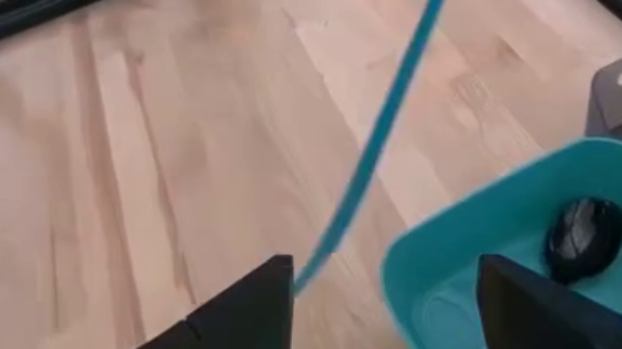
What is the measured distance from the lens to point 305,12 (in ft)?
2.049

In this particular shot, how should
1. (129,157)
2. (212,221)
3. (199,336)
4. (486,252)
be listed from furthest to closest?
(129,157) → (212,221) → (486,252) → (199,336)

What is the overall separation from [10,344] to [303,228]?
0.890 feet

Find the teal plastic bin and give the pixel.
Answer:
(573, 287)

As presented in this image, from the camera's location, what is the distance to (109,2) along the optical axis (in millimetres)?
717

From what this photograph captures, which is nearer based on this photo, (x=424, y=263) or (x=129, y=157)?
(x=424, y=263)

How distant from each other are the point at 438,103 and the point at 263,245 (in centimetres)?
21.8

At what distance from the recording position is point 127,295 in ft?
1.496

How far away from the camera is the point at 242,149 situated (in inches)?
20.62

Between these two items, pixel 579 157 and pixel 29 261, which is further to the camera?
pixel 29 261

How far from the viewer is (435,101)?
20.05 inches

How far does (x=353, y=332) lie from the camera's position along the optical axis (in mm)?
397

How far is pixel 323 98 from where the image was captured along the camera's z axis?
541 mm

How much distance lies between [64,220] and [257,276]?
19.08 inches

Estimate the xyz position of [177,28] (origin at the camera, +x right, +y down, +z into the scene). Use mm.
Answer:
(-165, -182, 656)

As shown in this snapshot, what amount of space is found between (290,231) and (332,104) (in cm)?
14.7

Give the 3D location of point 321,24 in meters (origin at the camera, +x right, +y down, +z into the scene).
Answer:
(0.013, -0.173, 0.606)

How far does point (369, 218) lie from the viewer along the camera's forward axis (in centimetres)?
45.1
